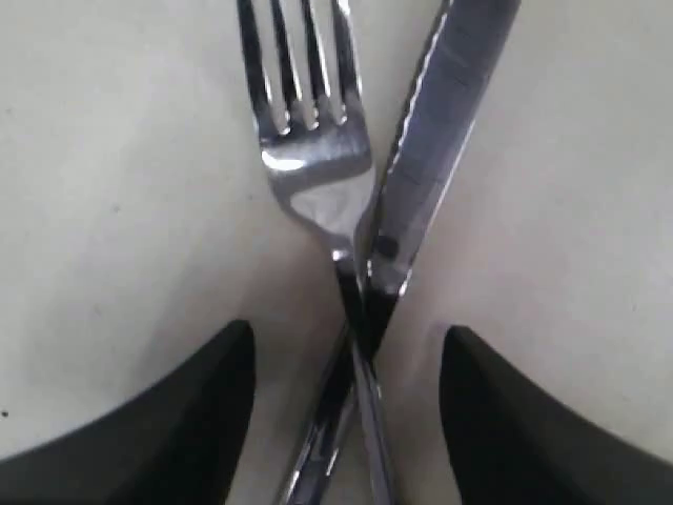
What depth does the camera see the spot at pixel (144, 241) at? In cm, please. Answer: 11.8 cm
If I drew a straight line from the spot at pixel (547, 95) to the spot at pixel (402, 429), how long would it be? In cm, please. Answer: 9.3 cm
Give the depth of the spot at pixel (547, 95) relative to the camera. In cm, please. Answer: 12.9 cm
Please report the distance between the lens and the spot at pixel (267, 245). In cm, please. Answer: 12.3 cm
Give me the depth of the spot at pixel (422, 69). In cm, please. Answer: 12.3 cm
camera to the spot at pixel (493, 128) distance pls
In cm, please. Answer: 12.8 cm
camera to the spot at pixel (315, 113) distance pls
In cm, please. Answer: 11.8 cm
